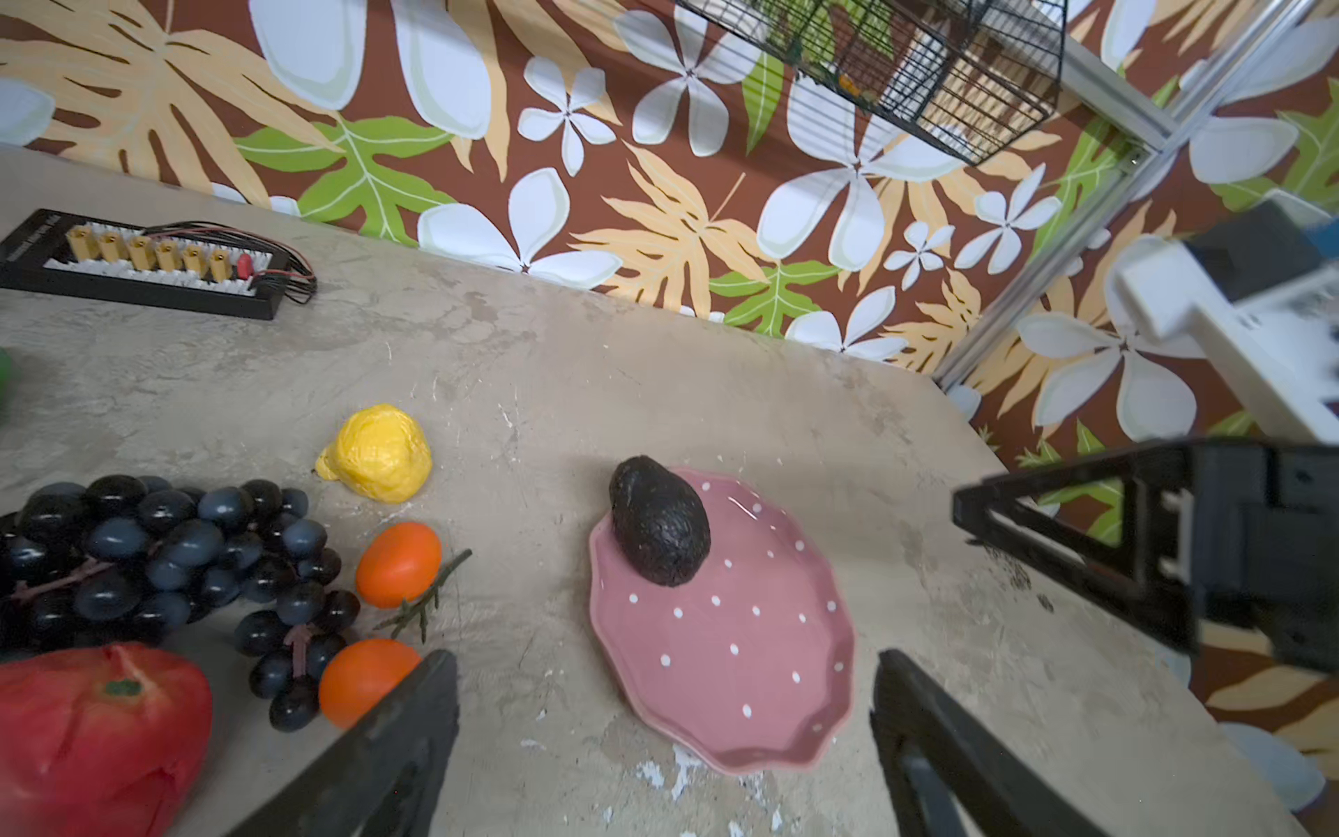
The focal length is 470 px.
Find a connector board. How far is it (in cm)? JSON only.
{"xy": [150, 277], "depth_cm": 32.1}
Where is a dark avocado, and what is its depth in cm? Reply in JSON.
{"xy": [662, 530], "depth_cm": 28.7}
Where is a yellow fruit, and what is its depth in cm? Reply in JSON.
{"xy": [379, 457], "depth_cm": 26.5}
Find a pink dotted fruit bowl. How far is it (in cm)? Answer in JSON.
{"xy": [732, 649], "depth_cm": 30.6}
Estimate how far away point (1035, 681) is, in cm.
40.2
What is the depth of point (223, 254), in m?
0.350
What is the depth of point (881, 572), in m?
0.421
